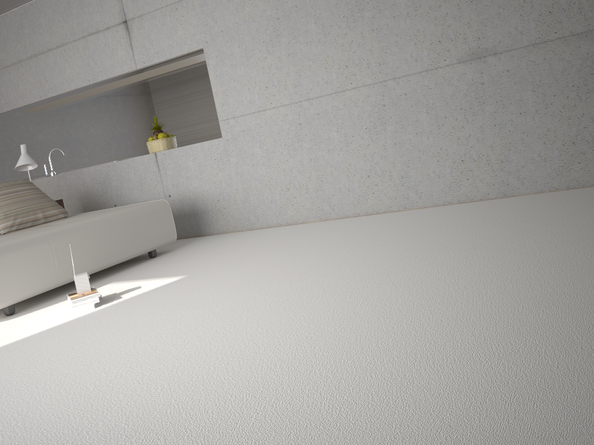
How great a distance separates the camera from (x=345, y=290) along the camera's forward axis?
3.17 m

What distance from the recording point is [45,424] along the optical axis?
2235 mm

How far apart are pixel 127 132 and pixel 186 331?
28.4ft

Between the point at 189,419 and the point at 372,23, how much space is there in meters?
4.10

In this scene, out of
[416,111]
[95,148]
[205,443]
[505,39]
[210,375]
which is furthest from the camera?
[95,148]

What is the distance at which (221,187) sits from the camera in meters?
6.30

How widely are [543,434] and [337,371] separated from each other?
0.79m

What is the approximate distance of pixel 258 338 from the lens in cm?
269

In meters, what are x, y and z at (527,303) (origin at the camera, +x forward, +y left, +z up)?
(2.42, -0.93, -0.32)

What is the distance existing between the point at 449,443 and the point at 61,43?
268 inches

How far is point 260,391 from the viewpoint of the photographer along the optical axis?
2.12 m

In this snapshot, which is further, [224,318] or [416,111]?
[416,111]

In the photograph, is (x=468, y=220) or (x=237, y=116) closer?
(x=468, y=220)

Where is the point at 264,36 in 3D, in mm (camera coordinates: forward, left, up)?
(5675, 315, 1822)

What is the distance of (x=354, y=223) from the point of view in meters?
5.29

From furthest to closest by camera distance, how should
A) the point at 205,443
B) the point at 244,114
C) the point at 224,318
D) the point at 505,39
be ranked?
the point at 244,114 → the point at 505,39 → the point at 224,318 → the point at 205,443

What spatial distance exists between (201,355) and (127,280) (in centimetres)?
238

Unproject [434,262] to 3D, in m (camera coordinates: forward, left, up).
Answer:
(3.35, -0.77, -0.22)

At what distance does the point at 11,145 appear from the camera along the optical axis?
29.0 ft

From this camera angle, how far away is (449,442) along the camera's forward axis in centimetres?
156

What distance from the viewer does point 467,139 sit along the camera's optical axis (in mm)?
5013

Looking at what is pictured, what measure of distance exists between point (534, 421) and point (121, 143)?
10.2 meters

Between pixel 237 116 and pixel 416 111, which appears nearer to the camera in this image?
pixel 416 111
